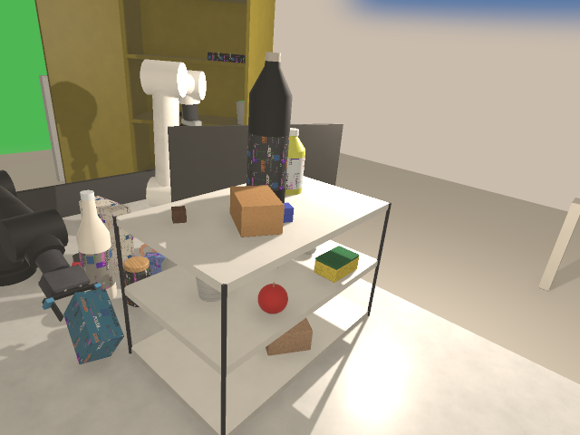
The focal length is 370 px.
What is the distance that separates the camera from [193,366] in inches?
31.40

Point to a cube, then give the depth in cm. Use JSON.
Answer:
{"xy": [178, 214], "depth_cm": 70.1}

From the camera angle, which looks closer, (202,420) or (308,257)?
(202,420)

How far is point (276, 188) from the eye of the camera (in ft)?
2.629

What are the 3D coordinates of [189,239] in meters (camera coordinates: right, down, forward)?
(-0.175, 0.039, 0.650)

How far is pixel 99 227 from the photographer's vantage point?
0.932 m

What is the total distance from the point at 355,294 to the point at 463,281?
1.711 metres

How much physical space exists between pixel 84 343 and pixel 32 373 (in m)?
0.135

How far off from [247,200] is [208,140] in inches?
16.77

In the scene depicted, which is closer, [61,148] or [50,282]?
[50,282]

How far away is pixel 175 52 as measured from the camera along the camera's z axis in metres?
2.066

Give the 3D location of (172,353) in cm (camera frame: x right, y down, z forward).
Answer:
(-26.0, 30.2, 82.6)

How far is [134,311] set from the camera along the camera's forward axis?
974mm

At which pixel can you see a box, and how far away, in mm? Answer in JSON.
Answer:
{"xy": [92, 325], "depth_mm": 760}

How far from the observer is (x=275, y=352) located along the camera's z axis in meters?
0.842

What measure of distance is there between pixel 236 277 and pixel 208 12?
190.7 centimetres

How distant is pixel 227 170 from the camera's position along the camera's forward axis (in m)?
1.098

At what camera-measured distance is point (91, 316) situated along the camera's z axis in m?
0.772

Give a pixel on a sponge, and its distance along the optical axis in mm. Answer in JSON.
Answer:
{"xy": [336, 264], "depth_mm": 848}

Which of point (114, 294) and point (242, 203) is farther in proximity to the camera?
point (114, 294)
